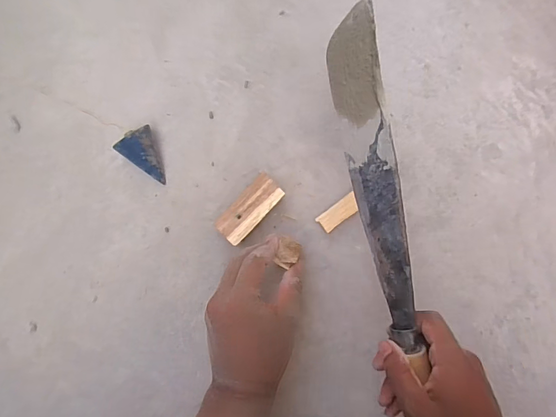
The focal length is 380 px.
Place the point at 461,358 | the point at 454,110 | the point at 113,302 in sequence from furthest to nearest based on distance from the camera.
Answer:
the point at 454,110 > the point at 113,302 > the point at 461,358

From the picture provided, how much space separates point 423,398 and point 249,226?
0.219 meters

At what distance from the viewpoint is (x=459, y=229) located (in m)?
0.451

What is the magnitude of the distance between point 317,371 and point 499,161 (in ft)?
1.072

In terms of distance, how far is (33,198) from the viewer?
0.419 meters

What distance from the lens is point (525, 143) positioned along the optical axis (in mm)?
472

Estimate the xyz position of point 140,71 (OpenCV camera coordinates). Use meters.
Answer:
(-0.169, -0.168, 0.448)

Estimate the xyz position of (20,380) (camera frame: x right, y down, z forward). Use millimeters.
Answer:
(-292, 195, 406)

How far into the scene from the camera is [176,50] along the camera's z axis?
453mm

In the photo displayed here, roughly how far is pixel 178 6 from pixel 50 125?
0.706 feet

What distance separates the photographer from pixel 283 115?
0.453m

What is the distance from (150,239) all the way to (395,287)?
0.272 m

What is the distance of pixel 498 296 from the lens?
0.444 metres

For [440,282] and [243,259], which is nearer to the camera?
[243,259]

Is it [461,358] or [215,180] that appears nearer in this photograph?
[461,358]

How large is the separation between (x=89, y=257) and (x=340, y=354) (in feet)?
1.016

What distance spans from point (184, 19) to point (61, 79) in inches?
6.64

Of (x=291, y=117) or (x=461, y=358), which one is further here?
(x=291, y=117)

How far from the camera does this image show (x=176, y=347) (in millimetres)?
421

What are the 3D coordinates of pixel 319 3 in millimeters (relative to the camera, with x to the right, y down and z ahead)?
(50, -250, 464)

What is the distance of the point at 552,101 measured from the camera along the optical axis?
47.7cm

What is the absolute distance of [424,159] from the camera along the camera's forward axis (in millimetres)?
460

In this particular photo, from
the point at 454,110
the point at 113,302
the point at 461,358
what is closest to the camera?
the point at 461,358
